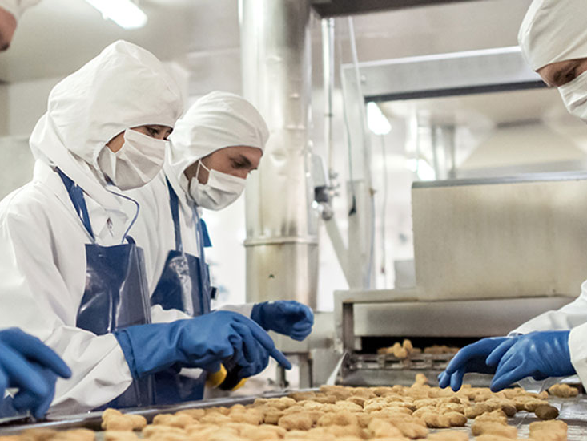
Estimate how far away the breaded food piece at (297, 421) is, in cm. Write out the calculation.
Endpoints: (278, 420), (315, 421)
Real size ≈ 6.4 cm
Size in the image = √((315 - 278)² + (421 - 420)²) = 37 px
Focal length ≈ 870 px
Depth = focal length × real size / size in the image = 870 × 6.4 / 37 = 150.5 cm
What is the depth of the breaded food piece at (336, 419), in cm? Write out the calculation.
Endpoints: (317, 419), (360, 419)
Real size ≈ 7.0 cm
Size in the image = 360 - 317 = 43 px
Depth = focal length × real size / size in the image = 870 × 7.0 / 43 = 141.6 cm
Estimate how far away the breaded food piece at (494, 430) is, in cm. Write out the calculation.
Endpoints: (472, 428), (516, 430)
Real size ≈ 6.9 cm
Size in the image = √((516 - 472)² + (430 - 428)²) = 44 px
Depth = focal length × real size / size in the image = 870 × 6.9 / 44 = 136.4 cm
